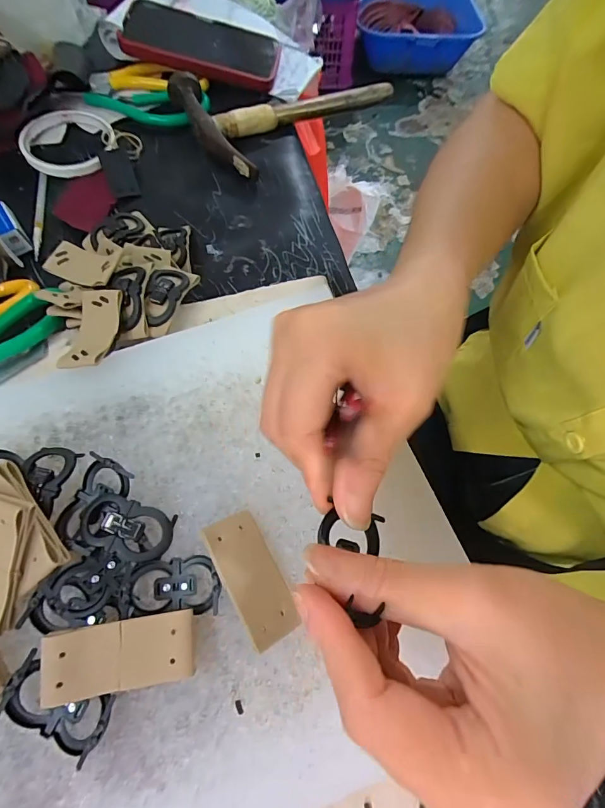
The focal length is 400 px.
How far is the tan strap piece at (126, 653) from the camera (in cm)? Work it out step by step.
Edge pixels: (39, 672), (193, 639)
Real size ≈ 7.0 cm
Apparent size = √((193 - 39)² + (672 - 639)²) = 157 px
Distance from the camera = focal length × real size / apparent size = 400 × 7.0 / 157 = 17.8 cm
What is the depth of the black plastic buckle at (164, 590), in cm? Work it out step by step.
Edge pixels: (121, 590), (221, 587)
Real size ≈ 5.0 cm
Apparent size = √((221 - 121)² + (590 - 587)²) = 100 px
Distance from the camera = focal length × real size / apparent size = 400 × 5.0 / 100 = 20.0 cm
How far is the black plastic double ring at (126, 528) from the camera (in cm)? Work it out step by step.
Edge pixels: (80, 514), (171, 545)
Real size ≈ 5.0 cm
Apparent size = √((171 - 80)² + (545 - 514)²) = 96 px
Distance from the camera = focal length × real size / apparent size = 400 × 5.0 / 96 = 20.8 cm
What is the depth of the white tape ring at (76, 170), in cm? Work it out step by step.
Edge pixels: (17, 143), (117, 143)
Real size ≈ 9.7 cm
Apparent size = 117 - 17 = 100 px
Distance from the camera = focal length × real size / apparent size = 400 × 9.7 / 100 = 38.8 cm
